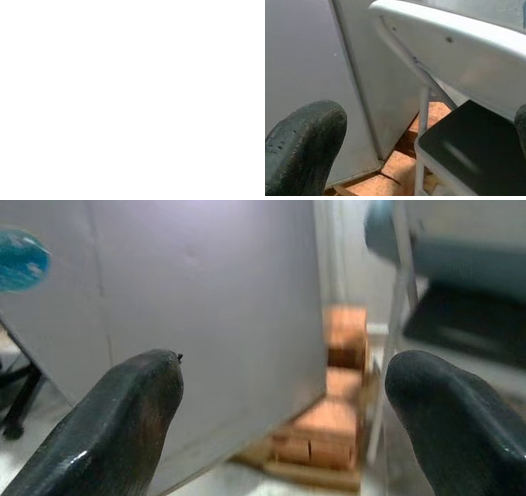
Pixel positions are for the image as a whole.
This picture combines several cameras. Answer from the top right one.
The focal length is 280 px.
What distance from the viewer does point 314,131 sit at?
7.7 centimetres

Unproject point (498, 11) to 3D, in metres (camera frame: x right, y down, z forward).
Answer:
(0.296, -0.249, 0.773)

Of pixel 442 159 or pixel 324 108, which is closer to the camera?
pixel 324 108

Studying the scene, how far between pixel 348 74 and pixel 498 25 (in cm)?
43.7

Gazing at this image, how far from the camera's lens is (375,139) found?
80.2cm

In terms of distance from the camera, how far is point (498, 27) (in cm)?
26.1

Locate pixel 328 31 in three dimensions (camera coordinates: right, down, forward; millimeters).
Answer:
(-142, -141, 585)

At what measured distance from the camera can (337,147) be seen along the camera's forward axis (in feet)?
0.316

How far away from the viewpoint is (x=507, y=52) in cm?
24.9

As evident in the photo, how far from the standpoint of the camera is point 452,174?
1.680 ft

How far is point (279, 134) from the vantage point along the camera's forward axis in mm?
70

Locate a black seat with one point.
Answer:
(495,161)

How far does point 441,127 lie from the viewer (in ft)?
2.023

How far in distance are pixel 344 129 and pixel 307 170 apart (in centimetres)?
3.3

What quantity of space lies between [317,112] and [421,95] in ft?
1.820

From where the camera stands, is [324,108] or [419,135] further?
[419,135]

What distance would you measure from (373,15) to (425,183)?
0.600 m
